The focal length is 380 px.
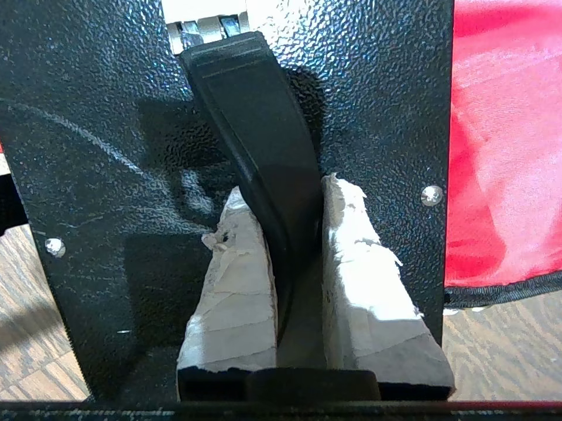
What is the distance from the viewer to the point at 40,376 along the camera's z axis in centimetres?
35.6

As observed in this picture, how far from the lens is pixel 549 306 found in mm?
384

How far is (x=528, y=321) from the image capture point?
1.264 ft

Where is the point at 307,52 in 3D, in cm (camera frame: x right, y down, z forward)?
(0.8, -4.8, 11.4)

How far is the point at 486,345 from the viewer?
15.33 inches

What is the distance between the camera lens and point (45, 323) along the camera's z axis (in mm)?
345

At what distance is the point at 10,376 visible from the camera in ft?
1.165

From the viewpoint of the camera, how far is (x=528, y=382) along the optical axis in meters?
0.400

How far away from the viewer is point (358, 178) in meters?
0.126

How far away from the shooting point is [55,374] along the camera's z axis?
1.166ft
